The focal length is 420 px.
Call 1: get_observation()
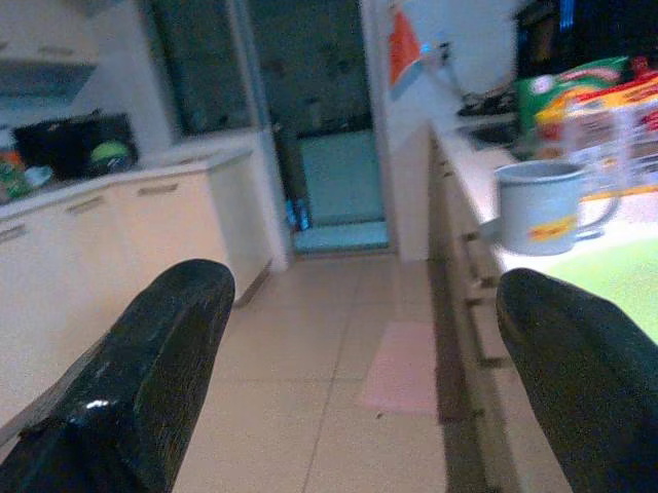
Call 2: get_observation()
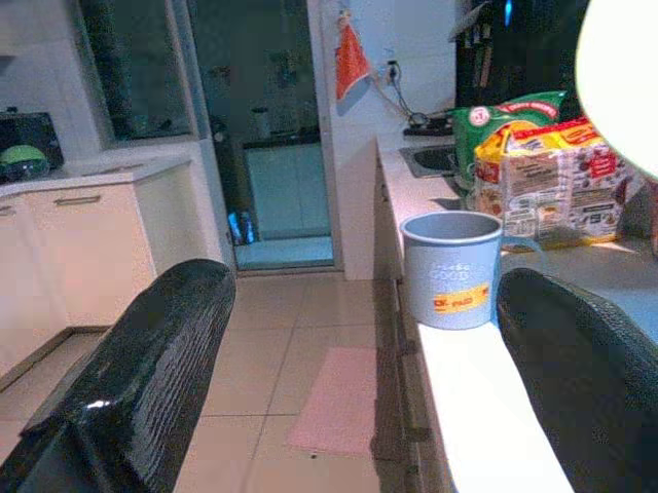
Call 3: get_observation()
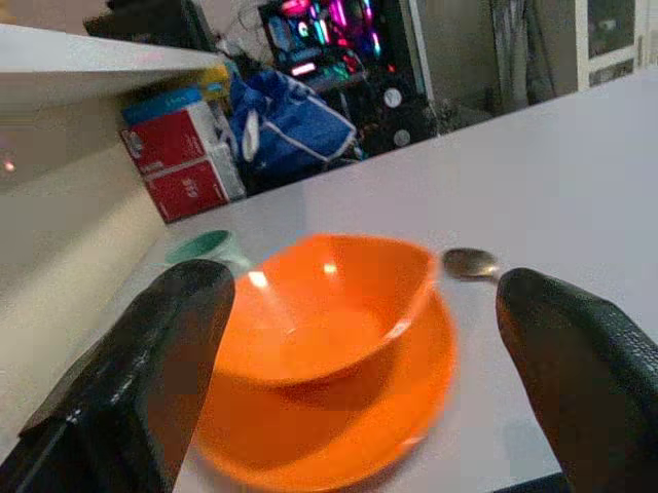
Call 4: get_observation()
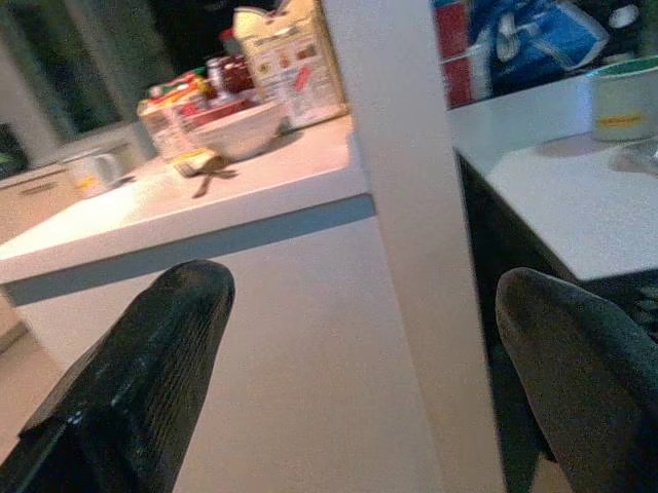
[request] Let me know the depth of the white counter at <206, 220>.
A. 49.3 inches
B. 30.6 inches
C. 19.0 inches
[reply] C.
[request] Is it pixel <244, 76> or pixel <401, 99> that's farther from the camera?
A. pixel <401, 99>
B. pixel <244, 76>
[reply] B.
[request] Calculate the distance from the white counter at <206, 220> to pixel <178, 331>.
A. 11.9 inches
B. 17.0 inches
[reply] B.
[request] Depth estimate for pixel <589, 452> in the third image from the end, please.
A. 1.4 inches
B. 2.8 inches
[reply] B.
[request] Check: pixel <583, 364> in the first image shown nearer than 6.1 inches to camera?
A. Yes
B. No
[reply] A.
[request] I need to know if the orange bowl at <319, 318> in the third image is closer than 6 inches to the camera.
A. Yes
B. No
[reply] B.
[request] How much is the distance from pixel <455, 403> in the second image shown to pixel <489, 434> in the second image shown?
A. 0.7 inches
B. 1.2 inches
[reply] B.
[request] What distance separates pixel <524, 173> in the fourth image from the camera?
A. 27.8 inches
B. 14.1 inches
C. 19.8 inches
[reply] C.
